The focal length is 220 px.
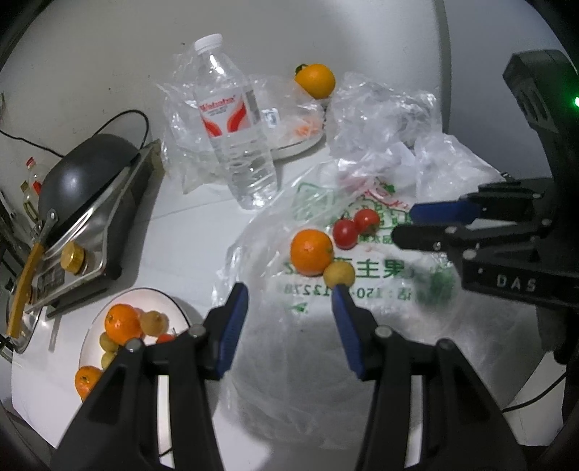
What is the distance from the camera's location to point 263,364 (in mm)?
146

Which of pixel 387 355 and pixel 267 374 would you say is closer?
pixel 387 355

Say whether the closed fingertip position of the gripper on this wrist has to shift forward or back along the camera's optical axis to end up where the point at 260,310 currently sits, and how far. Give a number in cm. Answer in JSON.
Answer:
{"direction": "forward", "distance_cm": 4.0}

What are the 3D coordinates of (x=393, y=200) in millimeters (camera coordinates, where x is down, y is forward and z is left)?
(-37, 225, -117)

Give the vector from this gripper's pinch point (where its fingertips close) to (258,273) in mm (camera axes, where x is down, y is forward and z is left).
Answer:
(0, 63, 25)

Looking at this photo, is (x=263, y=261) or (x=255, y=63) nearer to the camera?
(x=263, y=261)

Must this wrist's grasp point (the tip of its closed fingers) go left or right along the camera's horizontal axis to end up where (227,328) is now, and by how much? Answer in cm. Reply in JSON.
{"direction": "left", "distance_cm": 2.4}

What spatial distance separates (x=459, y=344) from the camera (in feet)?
0.398

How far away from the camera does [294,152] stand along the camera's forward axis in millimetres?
348

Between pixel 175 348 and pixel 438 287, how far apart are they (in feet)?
0.659

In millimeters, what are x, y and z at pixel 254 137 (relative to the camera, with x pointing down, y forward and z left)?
(-109, 230, 37)

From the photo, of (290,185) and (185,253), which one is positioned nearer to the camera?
(290,185)

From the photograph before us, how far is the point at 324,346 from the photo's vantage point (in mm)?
155

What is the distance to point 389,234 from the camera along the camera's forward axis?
0.709 feet

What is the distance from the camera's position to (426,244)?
0.116 metres

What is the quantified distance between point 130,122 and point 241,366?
2.035 ft

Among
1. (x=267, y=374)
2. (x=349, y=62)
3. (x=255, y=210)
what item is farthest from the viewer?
(x=349, y=62)

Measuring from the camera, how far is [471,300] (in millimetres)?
141

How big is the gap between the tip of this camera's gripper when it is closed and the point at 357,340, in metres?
0.063

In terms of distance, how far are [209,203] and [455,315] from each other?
347mm

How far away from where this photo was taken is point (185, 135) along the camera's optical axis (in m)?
0.284

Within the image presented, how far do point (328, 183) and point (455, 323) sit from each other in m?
0.188

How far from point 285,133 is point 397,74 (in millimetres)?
534

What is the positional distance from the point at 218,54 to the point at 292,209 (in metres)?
0.192

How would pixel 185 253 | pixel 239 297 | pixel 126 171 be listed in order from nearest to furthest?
pixel 239 297, pixel 185 253, pixel 126 171

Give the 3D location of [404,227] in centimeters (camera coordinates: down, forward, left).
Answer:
(-0.5, 13.3, -7.7)

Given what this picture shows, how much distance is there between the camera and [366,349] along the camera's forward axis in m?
0.070
